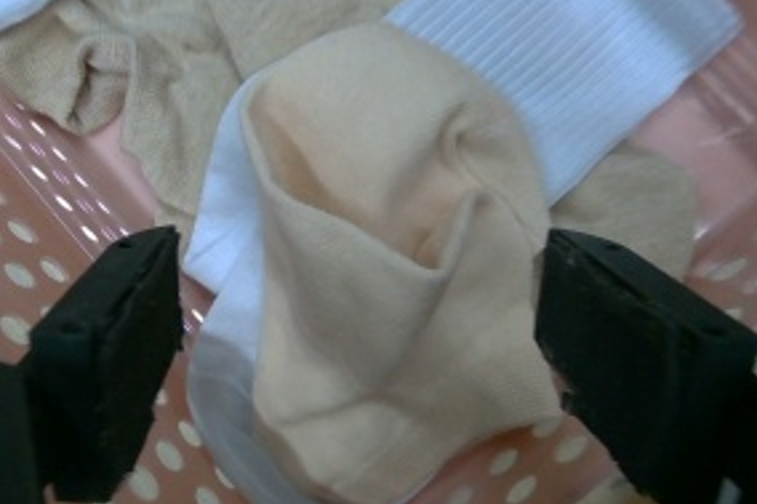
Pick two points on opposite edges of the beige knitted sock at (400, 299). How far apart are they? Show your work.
Actual span ≈ 11.9 cm
Opposite edges: (385, 24), (411, 490)
Apparent span = √((411 − 385)² + (490 − 24)²) = 467 px
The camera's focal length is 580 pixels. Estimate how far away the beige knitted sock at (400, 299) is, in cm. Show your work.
Depth = focal length × actual span / apparent span = 580 × 11.9 / 467 = 14.8 cm
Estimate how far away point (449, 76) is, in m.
0.13
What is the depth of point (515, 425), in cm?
15.0
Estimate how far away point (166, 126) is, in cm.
16.8
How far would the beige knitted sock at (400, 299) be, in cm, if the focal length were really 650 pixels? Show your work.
Depth = focal length × actual span / apparent span = 650 × 11.9 / 467 = 16.6 cm
